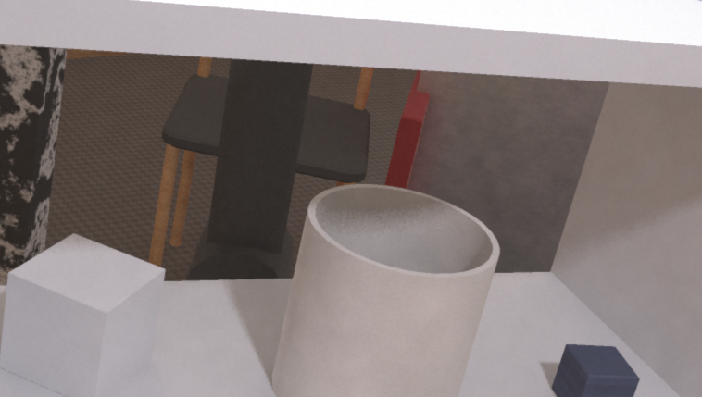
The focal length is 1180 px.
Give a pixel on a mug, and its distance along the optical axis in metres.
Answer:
(381, 313), 0.466 metres

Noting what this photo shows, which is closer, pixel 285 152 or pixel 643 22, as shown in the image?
pixel 643 22

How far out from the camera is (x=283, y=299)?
0.591 m

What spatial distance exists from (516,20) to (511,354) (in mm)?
249

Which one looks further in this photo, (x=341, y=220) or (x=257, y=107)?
(x=257, y=107)

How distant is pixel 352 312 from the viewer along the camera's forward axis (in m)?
0.470

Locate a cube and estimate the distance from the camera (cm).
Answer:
(595,383), 53.6 cm

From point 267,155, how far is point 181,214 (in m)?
2.379

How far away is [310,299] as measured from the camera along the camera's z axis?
483mm

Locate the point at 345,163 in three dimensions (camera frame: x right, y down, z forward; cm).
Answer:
(-1.1, -7.5, 250.3)

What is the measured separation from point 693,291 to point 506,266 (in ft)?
7.485

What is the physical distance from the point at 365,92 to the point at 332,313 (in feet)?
7.698

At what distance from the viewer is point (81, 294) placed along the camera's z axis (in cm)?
46.8

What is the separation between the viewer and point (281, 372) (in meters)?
0.508

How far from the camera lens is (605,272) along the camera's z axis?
63.9 cm

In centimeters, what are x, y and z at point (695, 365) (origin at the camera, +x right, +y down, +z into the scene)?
(16.8, 8.1, 57.6)

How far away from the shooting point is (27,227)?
202.6cm

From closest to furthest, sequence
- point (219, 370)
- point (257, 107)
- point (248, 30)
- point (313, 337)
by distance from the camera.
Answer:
point (248, 30) < point (313, 337) < point (219, 370) < point (257, 107)

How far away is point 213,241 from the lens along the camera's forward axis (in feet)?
2.069
